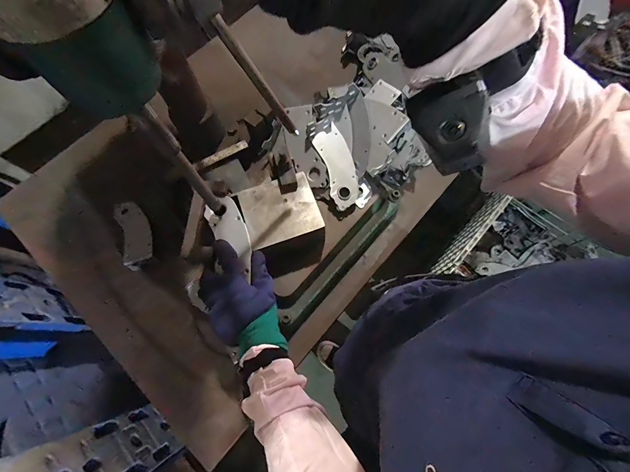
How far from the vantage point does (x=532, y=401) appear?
174 mm

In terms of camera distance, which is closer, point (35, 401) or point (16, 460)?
point (16, 460)

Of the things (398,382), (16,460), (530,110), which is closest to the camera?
(530,110)

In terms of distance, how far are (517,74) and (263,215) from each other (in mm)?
402

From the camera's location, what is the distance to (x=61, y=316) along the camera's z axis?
2.469ft

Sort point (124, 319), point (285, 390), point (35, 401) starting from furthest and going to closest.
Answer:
1. point (35, 401)
2. point (124, 319)
3. point (285, 390)

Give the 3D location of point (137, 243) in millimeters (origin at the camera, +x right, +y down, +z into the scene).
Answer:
(-378, 17, 620)

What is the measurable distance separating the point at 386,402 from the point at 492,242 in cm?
117.8

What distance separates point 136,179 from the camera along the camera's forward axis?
684mm

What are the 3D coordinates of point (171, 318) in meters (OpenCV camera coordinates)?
(-0.288, 0.165, 0.583)

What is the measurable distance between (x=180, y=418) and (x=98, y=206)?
48.8 cm

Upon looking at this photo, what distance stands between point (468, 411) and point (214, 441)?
1.638 feet

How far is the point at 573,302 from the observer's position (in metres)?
0.189

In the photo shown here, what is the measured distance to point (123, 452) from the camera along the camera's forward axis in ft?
1.965

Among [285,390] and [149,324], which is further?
[149,324]

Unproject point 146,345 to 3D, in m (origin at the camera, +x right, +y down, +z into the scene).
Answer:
(-0.330, 0.215, 0.571)

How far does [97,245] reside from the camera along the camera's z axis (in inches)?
25.13

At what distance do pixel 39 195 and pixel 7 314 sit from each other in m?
0.264

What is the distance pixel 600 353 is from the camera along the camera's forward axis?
0.167 meters

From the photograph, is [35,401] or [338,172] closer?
[338,172]

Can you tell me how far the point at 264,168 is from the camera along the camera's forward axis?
0.630m

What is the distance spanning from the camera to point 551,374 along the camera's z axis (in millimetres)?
177

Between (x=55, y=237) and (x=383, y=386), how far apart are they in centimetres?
74.1
